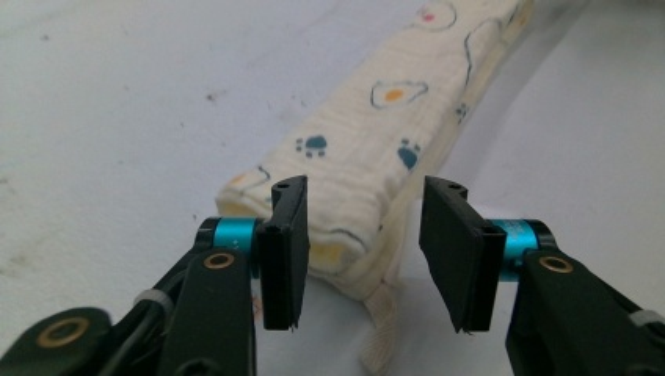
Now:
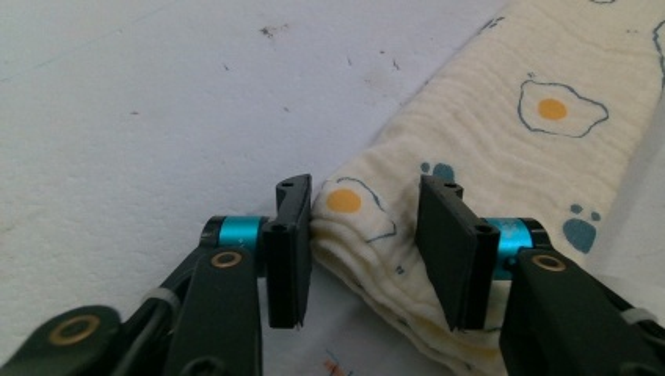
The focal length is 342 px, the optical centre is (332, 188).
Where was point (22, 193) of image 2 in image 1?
[48, 220]
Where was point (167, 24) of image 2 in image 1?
[141, 103]
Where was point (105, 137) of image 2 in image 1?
[101, 179]
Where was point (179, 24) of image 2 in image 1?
[150, 102]
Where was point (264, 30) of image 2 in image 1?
[209, 97]
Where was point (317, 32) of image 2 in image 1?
[246, 91]
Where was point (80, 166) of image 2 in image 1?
[85, 199]
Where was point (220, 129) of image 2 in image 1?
[178, 163]
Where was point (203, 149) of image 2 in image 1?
[166, 177]
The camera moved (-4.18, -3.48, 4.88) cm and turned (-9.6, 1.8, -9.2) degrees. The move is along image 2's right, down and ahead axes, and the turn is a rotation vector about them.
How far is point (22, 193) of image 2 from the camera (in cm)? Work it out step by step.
Same point in image 1: (48, 220)
Lens distortion: small
Corrected for the turn = (48, 220) rotated by (9.6, -1.8, 9.2) degrees = (30, 114)
Shift in y = 114 - 193 = -79 px
Pixels from centre = 114 - 188 = -74 px
Depth = (focal length · move down - pixels from centre · move ahead) / shift = (342 · (-3.48) - (-74) · 4.88) / (-79) = (-1190.16 - (-361.12)) / (-79) = -829.04 / (-79) = 10.5 cm
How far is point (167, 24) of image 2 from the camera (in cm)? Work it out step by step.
Same point in image 1: (141, 103)
Lens distortion: small
Corrected for the turn = (141, 103) rotated by (9.6, -1.8, 9.2) degrees = (136, 3)
Shift in x = 136 - 167 = -31 px
Pixels from centre = 136 - 332 = -196 px
Depth = (focal length · move right - pixels from centre · move ahead) / shift = (342 · (-4.18) - (-196) · 4.88) / (-31) = (-1429.56 - (-956.48)) / (-31) = -473.08 / (-31) = 15.3 cm
